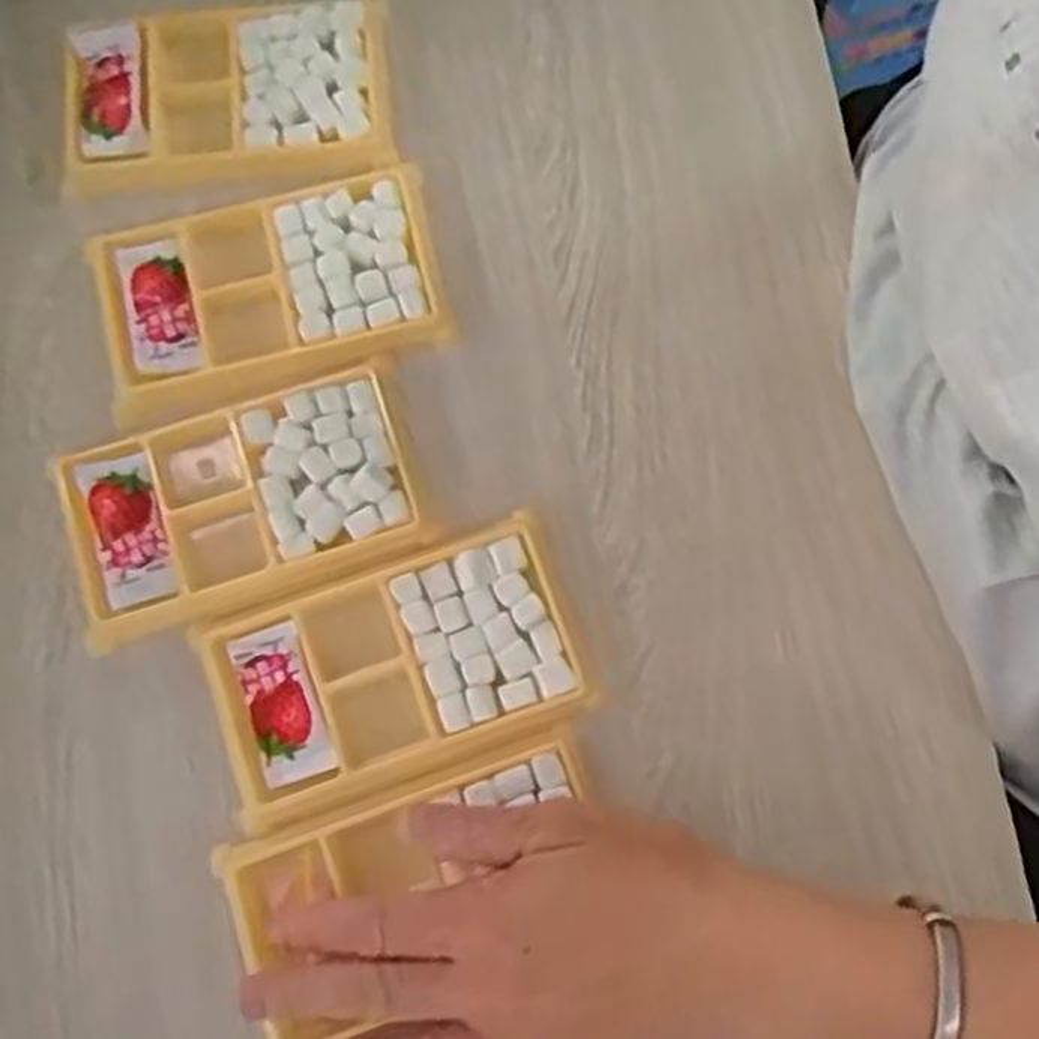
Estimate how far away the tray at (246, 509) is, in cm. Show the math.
Edges: (75, 557), (412, 454)
Actual size ~ 13.4 cm
Apparent size = sqrt((412 - 75)**2 + (557 - 454)**2) = 352 px
Focal length ~ 1060 px
Depth = focal length * actual size / apparent size = 1060 * 13.4 / 352 = 40.4 cm
